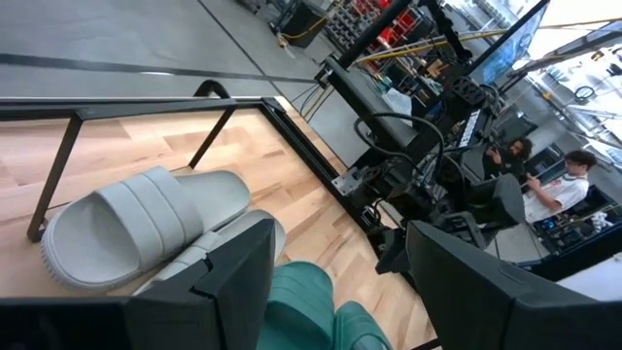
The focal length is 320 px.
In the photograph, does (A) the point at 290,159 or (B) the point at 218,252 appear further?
(A) the point at 290,159

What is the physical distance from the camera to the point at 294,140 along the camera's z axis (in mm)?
861

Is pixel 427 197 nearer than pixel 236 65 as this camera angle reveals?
Yes

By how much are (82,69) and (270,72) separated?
2.08 meters

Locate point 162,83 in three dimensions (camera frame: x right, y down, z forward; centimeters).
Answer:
(-106.4, -67.0, 220.4)

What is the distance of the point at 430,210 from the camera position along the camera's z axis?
456 millimetres

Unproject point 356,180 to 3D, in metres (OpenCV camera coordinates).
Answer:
(0.115, 0.006, 0.857)

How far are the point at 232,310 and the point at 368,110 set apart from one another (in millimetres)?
1096

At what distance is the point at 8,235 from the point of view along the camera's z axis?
0.32m

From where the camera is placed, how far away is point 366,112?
3.654ft

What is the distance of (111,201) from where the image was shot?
31.4 centimetres

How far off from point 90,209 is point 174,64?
2.45 m

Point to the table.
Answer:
(325, 261)

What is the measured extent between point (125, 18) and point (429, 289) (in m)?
3.00

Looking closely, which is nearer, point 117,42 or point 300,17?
point 117,42

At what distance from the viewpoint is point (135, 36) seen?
232.8 cm

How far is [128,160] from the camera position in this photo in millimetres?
472

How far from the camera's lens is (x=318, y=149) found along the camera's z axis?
91.6cm
